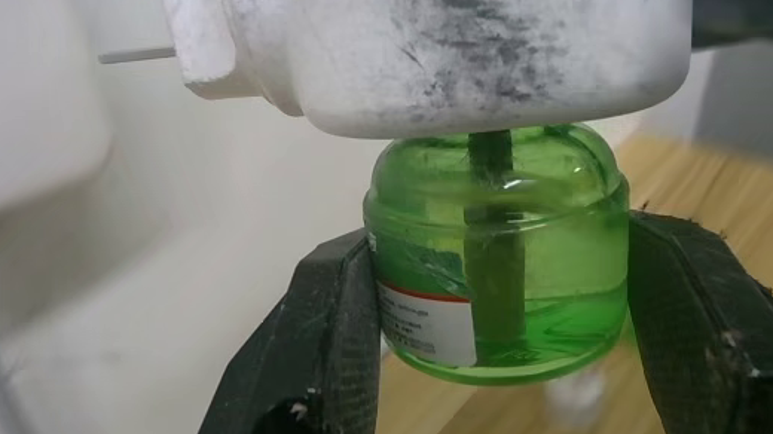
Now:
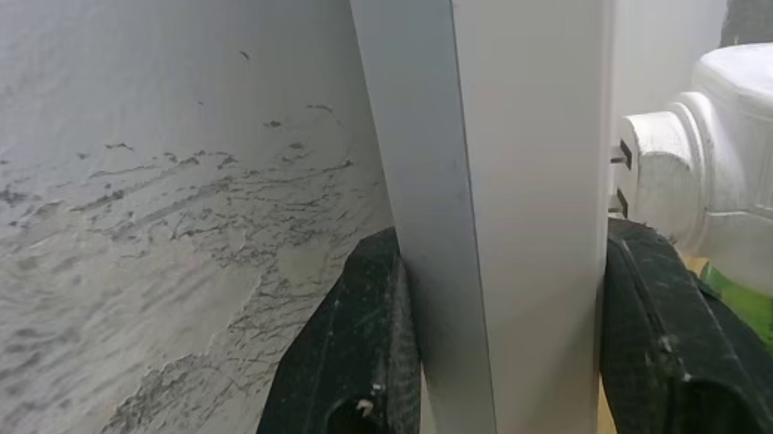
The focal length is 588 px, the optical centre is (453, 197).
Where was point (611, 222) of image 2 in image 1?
moved
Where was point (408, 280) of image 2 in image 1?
on the gripper
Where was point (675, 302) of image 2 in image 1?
on the gripper
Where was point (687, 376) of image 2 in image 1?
on the gripper
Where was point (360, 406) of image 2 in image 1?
on the gripper
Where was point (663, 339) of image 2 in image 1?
on the gripper
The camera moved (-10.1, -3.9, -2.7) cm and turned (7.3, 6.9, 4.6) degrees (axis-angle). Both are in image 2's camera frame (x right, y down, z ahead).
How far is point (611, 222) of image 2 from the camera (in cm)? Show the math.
Same point in image 1: it moved, so can't triangulate
Depth: about 8.8 cm
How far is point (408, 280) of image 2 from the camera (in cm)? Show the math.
Same point in image 1: it moves with the camera, so can't triangulate
Depth: about 8.3 cm
